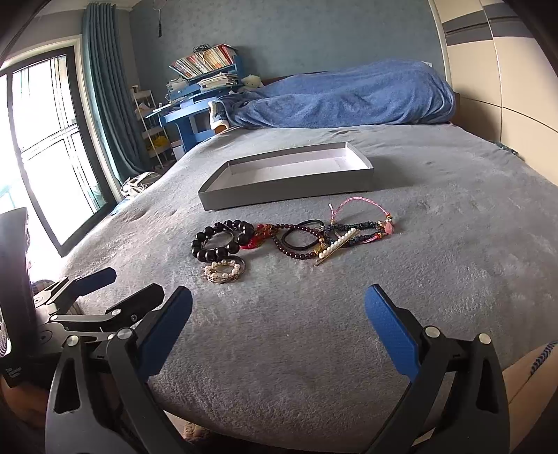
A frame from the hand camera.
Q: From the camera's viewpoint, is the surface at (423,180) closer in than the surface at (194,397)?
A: no
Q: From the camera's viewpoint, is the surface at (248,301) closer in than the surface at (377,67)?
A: yes
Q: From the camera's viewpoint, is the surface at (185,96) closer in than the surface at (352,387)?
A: no
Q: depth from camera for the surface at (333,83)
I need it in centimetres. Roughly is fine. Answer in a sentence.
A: The surface at (333,83) sits about 102 cm away.
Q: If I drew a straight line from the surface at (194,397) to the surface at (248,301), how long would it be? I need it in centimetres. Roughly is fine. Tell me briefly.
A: Just about 10 cm.
